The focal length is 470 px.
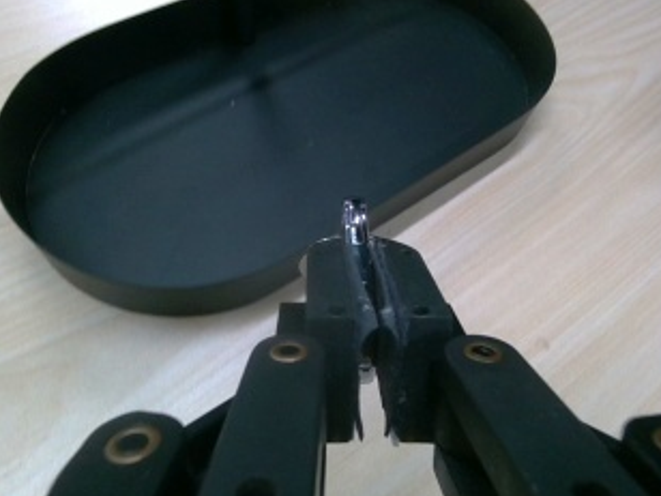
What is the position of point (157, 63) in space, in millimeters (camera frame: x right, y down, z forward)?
(-95, -102, 253)

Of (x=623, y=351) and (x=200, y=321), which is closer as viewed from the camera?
(x=200, y=321)

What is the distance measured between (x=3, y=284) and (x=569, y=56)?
1.144 ft

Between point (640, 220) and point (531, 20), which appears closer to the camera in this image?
point (640, 220)

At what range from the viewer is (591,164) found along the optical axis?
10.52 inches

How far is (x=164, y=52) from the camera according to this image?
254mm

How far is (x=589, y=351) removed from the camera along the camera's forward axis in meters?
0.211

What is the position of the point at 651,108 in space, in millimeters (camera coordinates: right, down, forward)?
(203, -88, 300)

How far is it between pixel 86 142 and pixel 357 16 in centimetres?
18.3

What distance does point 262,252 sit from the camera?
0.209 metres

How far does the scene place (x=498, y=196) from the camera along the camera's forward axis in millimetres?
246

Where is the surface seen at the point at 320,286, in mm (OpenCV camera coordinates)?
(-2, 7, 87)

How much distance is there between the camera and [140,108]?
237 mm

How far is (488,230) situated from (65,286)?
7.67 inches

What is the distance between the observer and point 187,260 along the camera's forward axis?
202 mm

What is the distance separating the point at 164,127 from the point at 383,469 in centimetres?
18.7

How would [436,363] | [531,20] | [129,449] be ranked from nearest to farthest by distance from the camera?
[129,449]
[436,363]
[531,20]

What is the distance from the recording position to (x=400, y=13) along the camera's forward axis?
0.304 metres

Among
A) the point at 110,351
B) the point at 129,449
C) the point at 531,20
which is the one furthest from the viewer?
the point at 531,20

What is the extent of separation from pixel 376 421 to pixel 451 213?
10.9 centimetres

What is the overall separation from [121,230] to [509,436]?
0.620 ft

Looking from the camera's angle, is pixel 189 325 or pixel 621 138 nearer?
pixel 189 325

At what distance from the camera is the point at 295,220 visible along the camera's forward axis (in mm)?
219
